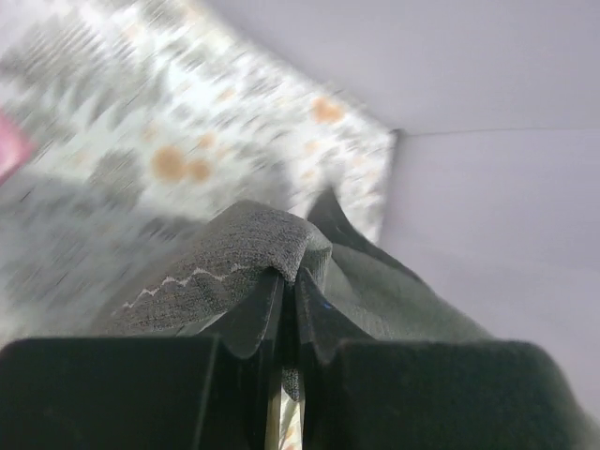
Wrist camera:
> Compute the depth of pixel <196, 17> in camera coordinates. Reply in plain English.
42.4 centimetres.
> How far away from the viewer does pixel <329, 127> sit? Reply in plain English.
Depth: 63.1 centimetres.
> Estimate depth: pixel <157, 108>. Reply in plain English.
Around 40.3 centimetres.
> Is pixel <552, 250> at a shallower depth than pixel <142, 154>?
no
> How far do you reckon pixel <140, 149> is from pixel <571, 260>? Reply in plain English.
Estimated: 68.8 centimetres.
